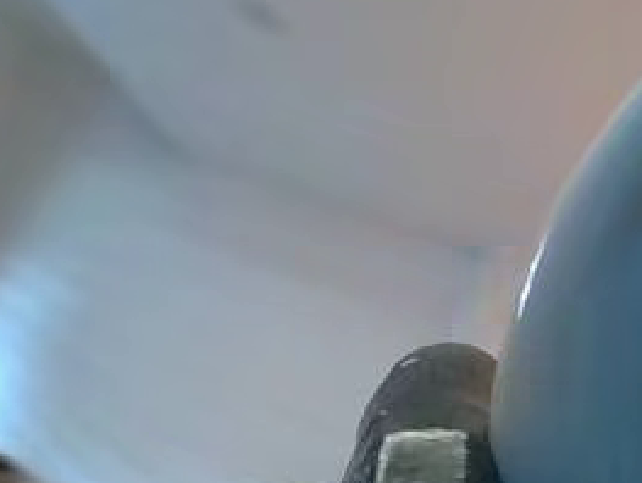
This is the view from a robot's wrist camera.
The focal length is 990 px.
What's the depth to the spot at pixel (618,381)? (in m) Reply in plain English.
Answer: 0.065 metres, roughly.
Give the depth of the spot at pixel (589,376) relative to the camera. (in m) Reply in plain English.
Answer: Depth: 0.066 metres.
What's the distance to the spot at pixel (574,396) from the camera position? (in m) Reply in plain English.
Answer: Close to 0.066 metres.
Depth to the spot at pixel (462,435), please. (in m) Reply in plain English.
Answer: 0.069 metres.
